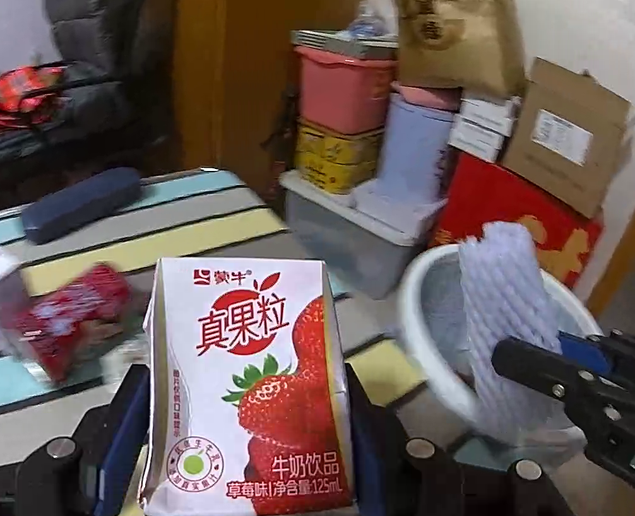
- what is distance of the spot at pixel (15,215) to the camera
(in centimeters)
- 32.6 cm.
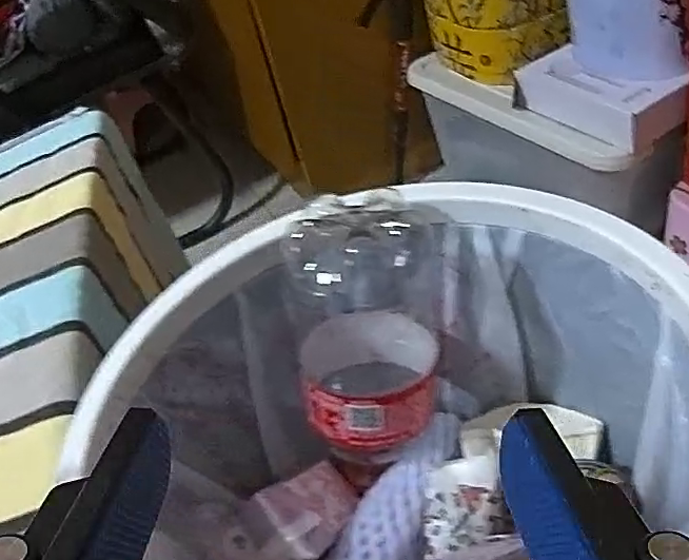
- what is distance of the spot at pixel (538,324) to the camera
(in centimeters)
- 28.1 cm.
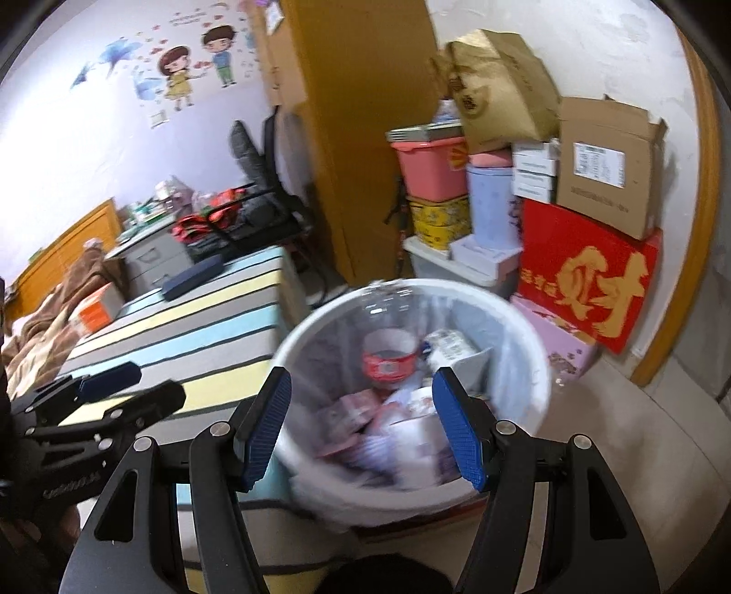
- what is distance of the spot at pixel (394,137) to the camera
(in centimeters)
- 79.8 cm.
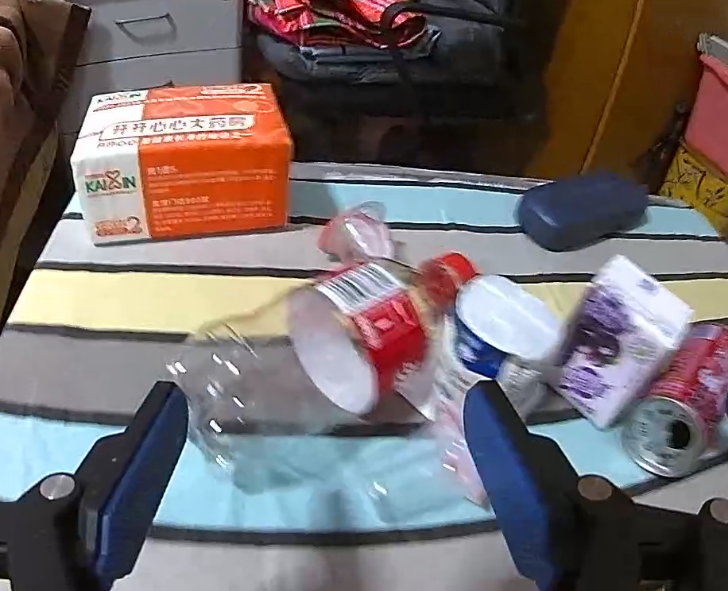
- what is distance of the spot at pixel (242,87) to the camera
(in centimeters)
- 28.8 cm.
